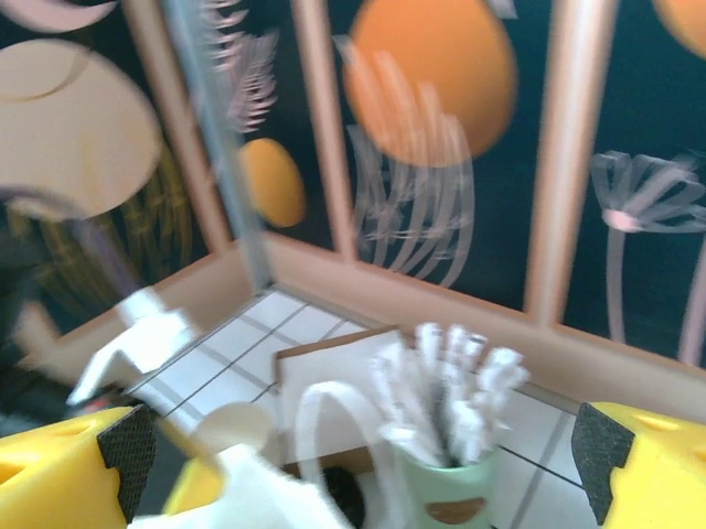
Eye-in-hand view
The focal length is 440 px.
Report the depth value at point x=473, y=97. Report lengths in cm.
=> 50.6cm
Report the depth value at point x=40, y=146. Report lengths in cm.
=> 62.4cm
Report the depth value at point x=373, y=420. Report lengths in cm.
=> 57.1cm
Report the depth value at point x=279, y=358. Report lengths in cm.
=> 69.3cm
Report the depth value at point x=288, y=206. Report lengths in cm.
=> 83.6cm
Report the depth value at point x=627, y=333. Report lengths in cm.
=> 52.7cm
